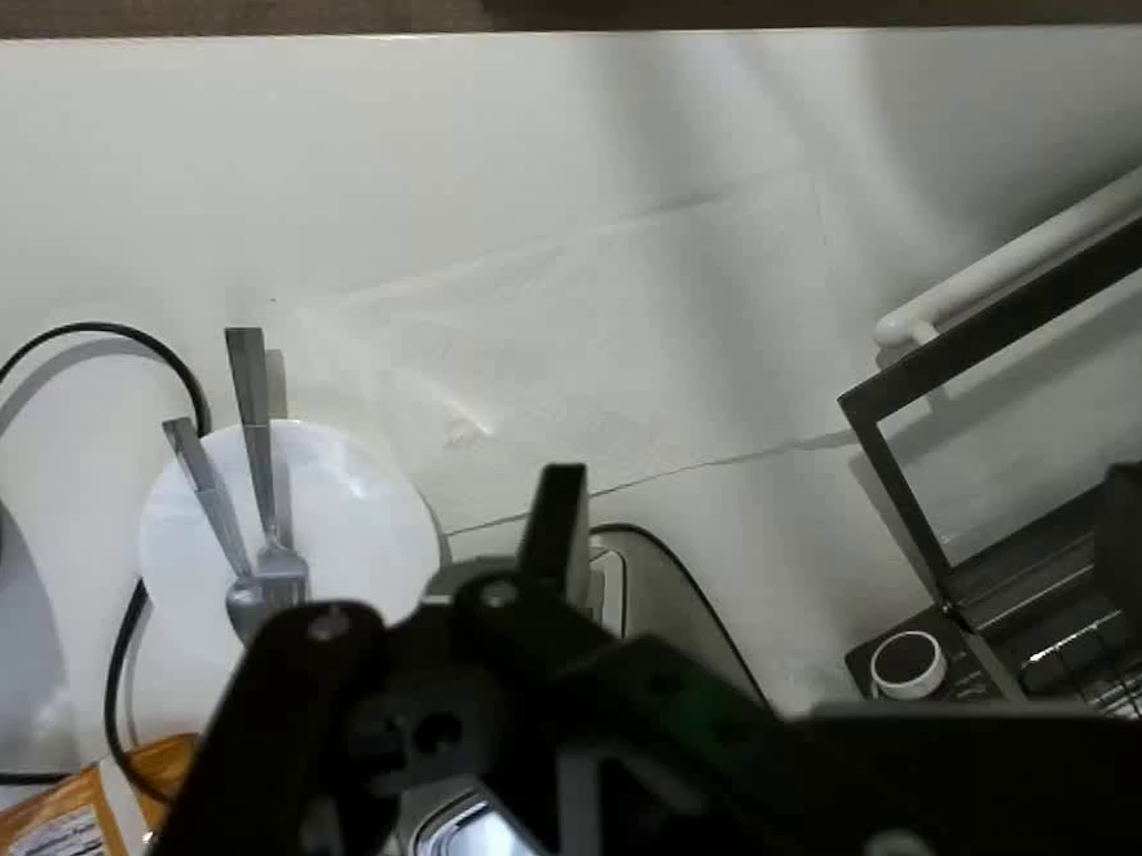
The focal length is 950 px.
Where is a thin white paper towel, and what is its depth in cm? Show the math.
Location: (622, 349)
Edge pixels: (345, 430), (829, 296)
Size in the image = sqrt((829 - 345)**2 + (430 - 296)**2) = 502 px
Physical size ~ 29.3 cm
Distance = focal length * physical size / size in the image = 950 * 29.3 / 502 = 55.4 cm
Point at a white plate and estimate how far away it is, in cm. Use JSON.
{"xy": [364, 528], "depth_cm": 56.7}
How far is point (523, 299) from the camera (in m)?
0.54
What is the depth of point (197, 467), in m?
0.55
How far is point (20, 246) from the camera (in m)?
0.51
